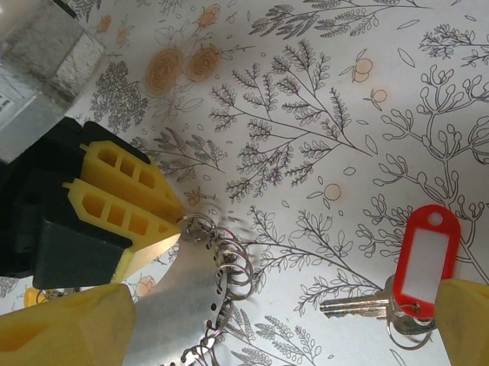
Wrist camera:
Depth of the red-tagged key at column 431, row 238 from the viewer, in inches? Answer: 6 in
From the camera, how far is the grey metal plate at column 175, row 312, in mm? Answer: 210 mm
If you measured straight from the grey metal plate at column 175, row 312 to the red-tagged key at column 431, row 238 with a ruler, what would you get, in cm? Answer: 16 cm
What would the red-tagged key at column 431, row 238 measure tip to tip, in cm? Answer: 5 cm
